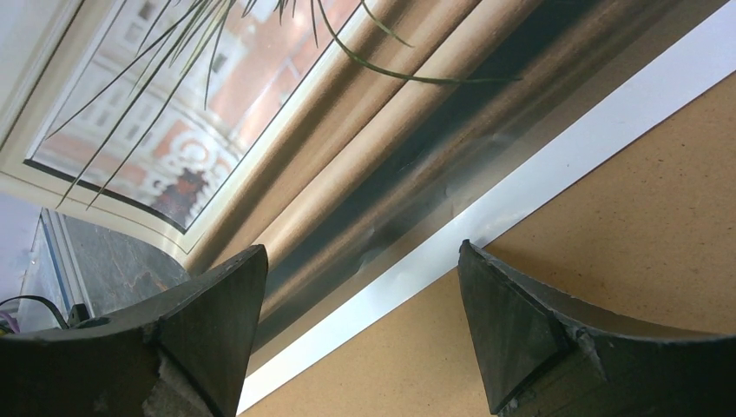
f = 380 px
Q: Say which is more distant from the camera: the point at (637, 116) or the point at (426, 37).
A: point at (426, 37)
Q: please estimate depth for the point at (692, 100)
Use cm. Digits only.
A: 11.0
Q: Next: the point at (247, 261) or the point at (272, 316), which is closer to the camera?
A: point at (247, 261)
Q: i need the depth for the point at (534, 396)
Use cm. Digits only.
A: 8.3
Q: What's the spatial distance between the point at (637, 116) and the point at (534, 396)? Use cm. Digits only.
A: 9.3
